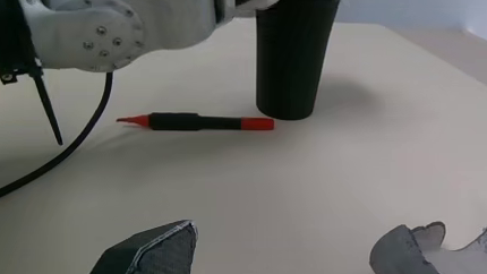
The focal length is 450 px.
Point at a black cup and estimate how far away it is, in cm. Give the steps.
Position in the image: (297, 43)
Endpoints: (257, 42), (324, 58)
Span in pixels = √((324 - 257)² + (58 - 42)²) = 69 px
Actual span ≈ 6.5 cm
Distance from the camera = focal length × actual span / span in pixels = 450 × 6.5 / 69 = 42.4 cm
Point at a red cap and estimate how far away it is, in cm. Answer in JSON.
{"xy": [257, 123], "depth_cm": 41.6}
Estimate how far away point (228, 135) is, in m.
0.402
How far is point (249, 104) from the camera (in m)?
0.461
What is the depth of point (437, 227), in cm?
28.8
